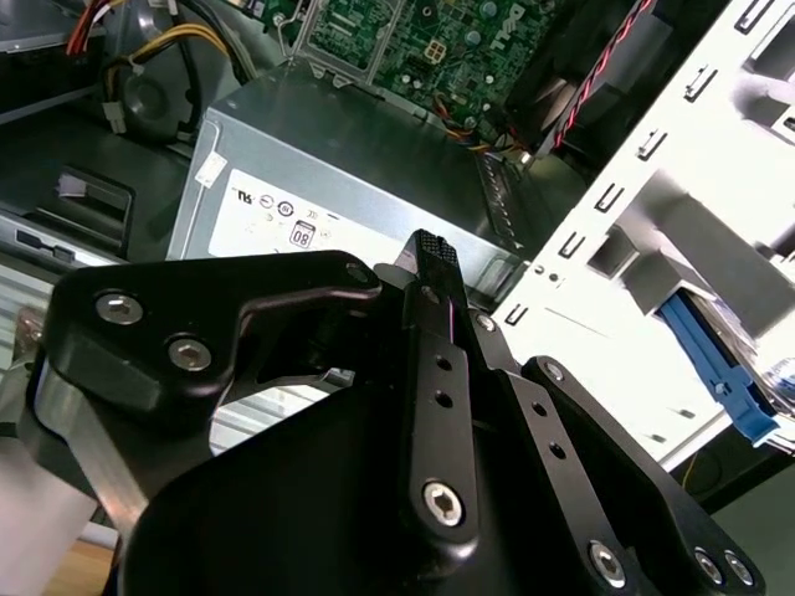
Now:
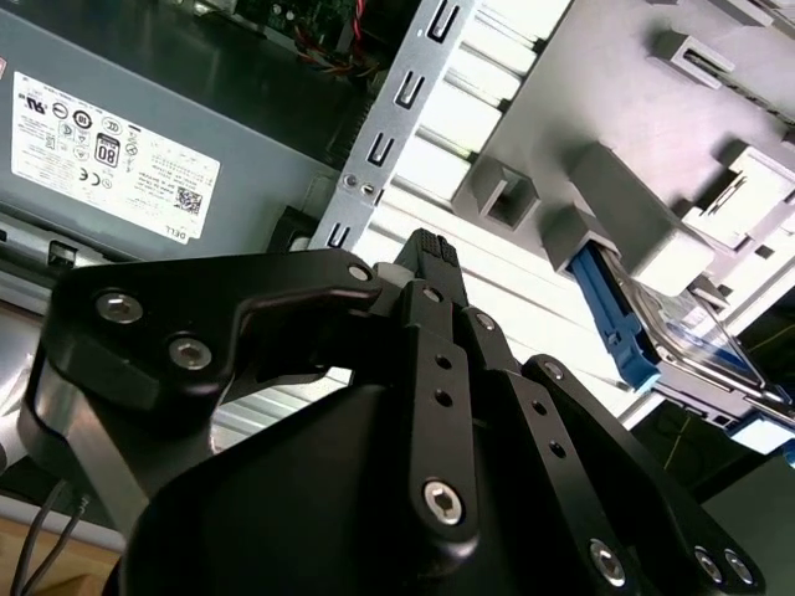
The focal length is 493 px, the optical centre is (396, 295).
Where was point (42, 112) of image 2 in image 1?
[250, 203]
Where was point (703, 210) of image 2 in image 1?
[784, 257]
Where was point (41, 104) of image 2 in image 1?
[250, 196]
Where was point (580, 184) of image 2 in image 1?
[671, 234]
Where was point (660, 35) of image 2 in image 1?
[757, 100]
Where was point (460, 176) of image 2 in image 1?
hidden
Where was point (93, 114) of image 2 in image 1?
[296, 204]
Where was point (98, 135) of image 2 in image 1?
[297, 222]
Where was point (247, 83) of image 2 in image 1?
[409, 163]
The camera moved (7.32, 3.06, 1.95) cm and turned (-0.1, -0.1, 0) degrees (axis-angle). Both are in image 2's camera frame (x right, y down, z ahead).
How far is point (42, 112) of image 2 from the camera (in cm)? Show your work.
In image 1: (250, 203)
Lens distortion: small
With the camera's turn undone = (250, 203) rotated by (0.1, 0.1, 0) degrees = (251, 202)
Disparity in x = 251 - 42 = 209 px
Pixels from centre = 251 - 396 = -145 px
Depth = (focal length × move right - pixels from centre × move ahead) / disparity = (493 × 7.32 - (-145) × 1.95) / 209 = (3608.76 - (-282.75)) / 209 = 3891.51 / 209 = 18.6 cm
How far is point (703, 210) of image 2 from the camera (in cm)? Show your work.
In image 1: (784, 257)
Lens distortion: small
With the camera's turn undone = (784, 257) rotated by (0.1, 0.1, 0) degrees = (785, 256)
Disparity in x = 785 - 703 = 82 px
Pixels from centre = 785 - 396 = 389 px
Depth = (focal length × move right - pixels from centre × move ahead) / disparity = (493 × 7.32 - 389 × 1.95) / 82 = (3608.76 - 758.55) / 82 = 2850.21 / 82 = 34.8 cm
